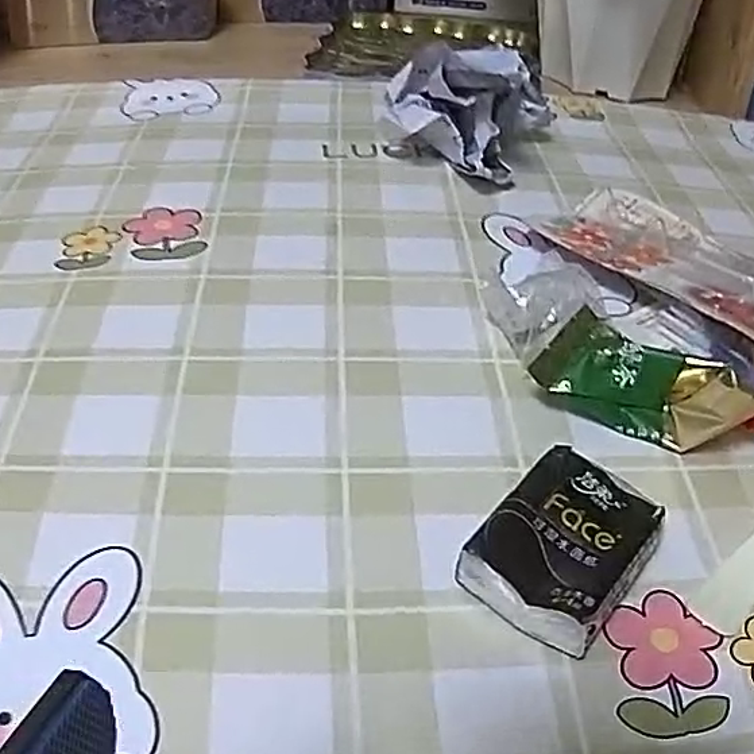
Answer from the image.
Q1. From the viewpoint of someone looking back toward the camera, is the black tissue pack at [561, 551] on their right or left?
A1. left

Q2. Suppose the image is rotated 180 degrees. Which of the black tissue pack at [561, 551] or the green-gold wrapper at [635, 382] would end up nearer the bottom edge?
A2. the green-gold wrapper

